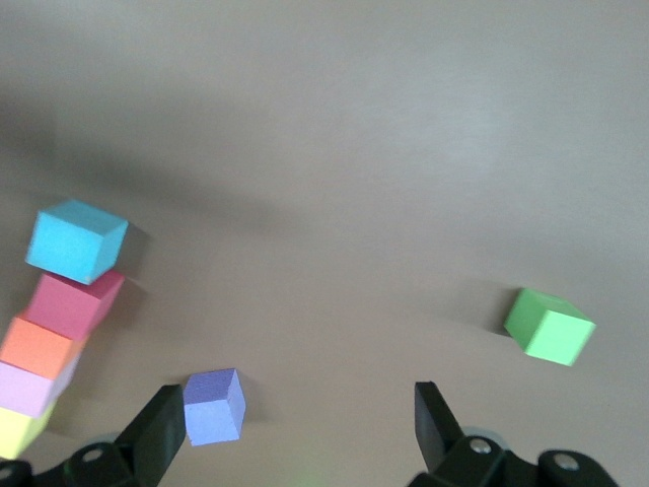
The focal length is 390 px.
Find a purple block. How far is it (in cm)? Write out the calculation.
Position in the image: (215, 407)
Opposite edges: (209, 371), (219, 443)
Span in pixels = sqrt((219 - 209)^2 + (443 - 371)^2) = 73 px
Physical span: about 8.5 cm
Distance = focal length * physical span / span in pixels = 390 * 8.5 / 73 = 45.4 cm
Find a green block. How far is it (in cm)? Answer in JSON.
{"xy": [549, 326], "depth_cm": 44.4}
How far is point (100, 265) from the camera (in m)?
0.412
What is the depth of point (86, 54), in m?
0.383
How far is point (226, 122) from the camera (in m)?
0.410
